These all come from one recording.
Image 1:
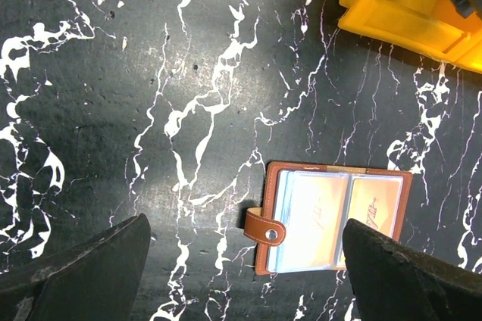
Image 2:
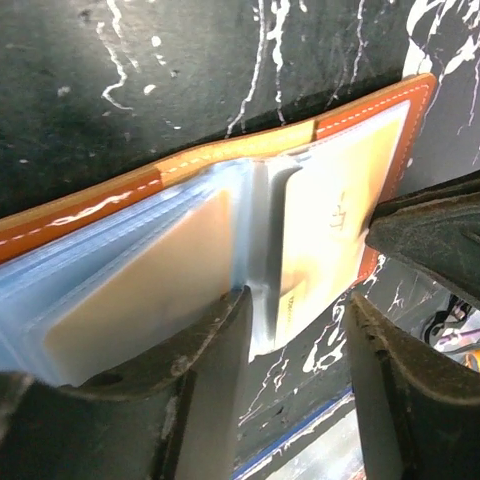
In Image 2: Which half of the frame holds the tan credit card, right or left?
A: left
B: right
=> B
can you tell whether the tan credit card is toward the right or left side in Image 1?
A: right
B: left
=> A
